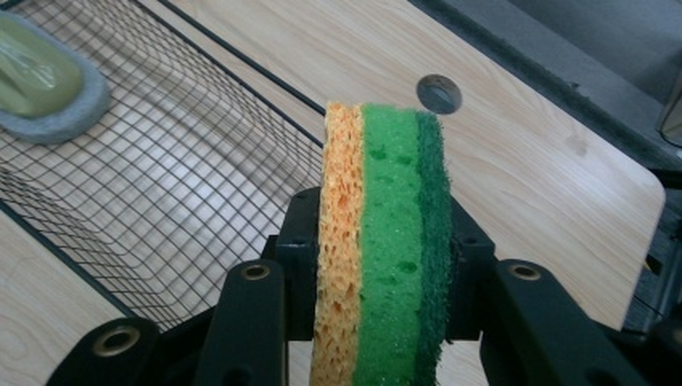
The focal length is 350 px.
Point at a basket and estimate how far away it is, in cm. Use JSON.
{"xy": [152, 200], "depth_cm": 27.1}
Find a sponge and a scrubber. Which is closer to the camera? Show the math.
Sponge: pixel (385, 198), depth ~ 7.2 cm
Scrubber: pixel (53, 84), depth ~ 25.6 cm
Comparison: 7.2 < 25.6
Answer: sponge
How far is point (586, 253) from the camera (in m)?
0.321
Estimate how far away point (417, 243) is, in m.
0.069
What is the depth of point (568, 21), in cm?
132.7
